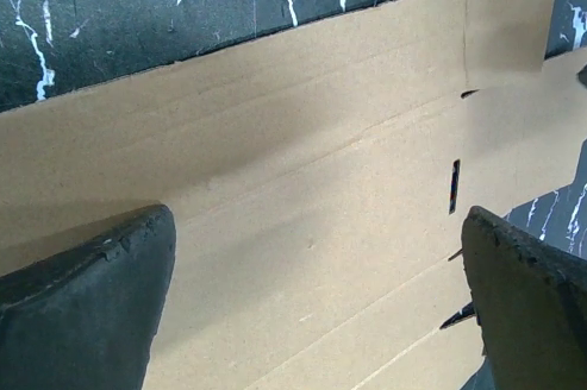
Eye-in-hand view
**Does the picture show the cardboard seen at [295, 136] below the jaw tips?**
no

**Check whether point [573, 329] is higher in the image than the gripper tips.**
no

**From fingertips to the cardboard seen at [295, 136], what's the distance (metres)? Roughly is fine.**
0.03

